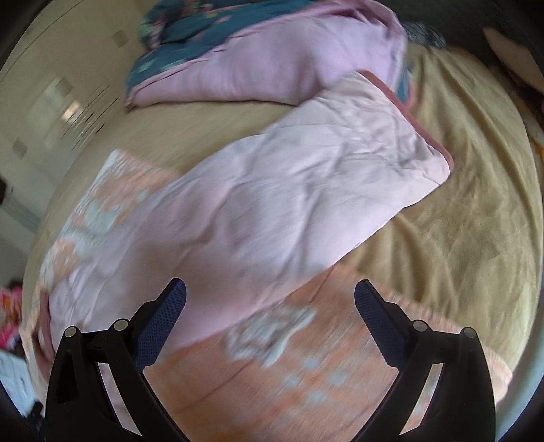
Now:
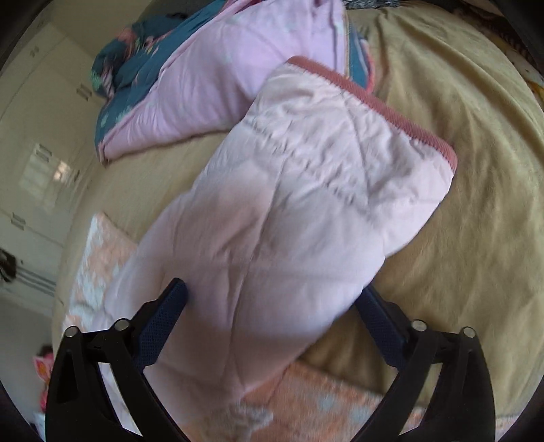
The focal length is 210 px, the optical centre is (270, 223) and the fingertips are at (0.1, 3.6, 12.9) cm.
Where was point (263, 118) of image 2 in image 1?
[337, 102]
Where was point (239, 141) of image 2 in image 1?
[315, 111]
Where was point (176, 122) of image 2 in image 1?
[243, 84]
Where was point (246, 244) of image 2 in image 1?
[323, 170]
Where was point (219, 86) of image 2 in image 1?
[300, 69]
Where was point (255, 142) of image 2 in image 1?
[329, 115]
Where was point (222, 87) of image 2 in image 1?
[302, 71]
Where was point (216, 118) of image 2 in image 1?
[284, 92]
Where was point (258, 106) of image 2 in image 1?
[332, 94]
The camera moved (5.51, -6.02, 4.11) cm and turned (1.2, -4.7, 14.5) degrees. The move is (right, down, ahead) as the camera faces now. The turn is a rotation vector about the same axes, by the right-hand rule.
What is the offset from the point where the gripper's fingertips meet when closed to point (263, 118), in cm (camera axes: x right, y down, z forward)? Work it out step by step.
In image 1: (337, 102)
Lens distortion: too large to triangulate
Depth ≈ 13.7 cm
Right of the camera ≈ -0.5 cm
Down from the camera ≈ -7.6 cm
From the fingertips = (right, down, depth) − fingertips = (-0.5, -7.6, 13.7) − (0.1, 3.6, 12.9) = (-0.6, -11.2, 0.8) cm
Would the fingertips close on that exact spot? no
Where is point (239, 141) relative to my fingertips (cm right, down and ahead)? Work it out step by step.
In image 1: (315, 111)
Lens distortion: too large to triangulate
Depth ≈ 14.3 cm
Right of the camera ≈ -2.2 cm
Down from the camera ≈ -6.0 cm
From the fingertips = (right, down, depth) − fingertips = (-2.2, -6.0, 14.3) − (0.1, 3.6, 12.9) = (-2.3, -9.6, 1.4) cm
Would the fingertips close on that exact spot? no
